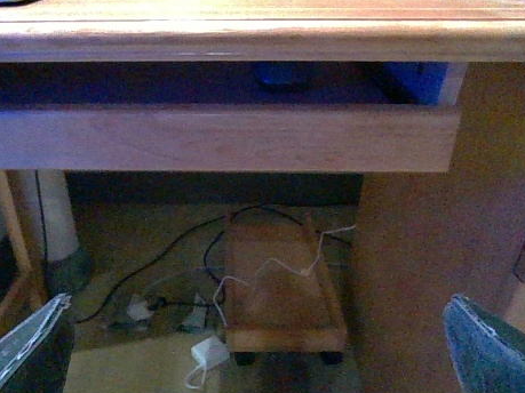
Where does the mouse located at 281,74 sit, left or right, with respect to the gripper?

Right

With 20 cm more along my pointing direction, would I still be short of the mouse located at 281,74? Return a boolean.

True

